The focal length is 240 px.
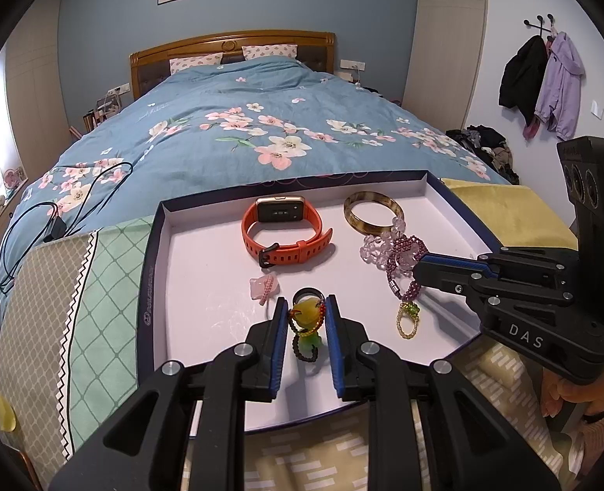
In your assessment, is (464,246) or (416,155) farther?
(416,155)

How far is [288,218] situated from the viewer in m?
0.213

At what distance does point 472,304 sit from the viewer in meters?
0.108

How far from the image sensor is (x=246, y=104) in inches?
27.86

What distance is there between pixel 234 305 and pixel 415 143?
73.5 centimetres

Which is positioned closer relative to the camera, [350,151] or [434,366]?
[434,366]

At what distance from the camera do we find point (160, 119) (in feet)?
2.082

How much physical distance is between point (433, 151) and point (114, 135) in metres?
1.180

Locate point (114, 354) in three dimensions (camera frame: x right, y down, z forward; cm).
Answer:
(-13.4, 7.8, 11.9)

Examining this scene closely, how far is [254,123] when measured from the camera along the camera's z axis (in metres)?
0.550

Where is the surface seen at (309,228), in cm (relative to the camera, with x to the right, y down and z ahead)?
(0.7, -1.5, 21.3)

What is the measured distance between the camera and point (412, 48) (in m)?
1.642

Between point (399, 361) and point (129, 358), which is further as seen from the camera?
point (129, 358)

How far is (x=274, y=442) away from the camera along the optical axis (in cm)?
9.9

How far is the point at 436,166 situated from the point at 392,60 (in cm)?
216.2

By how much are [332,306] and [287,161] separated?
36.5 cm

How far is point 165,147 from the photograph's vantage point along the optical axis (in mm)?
439
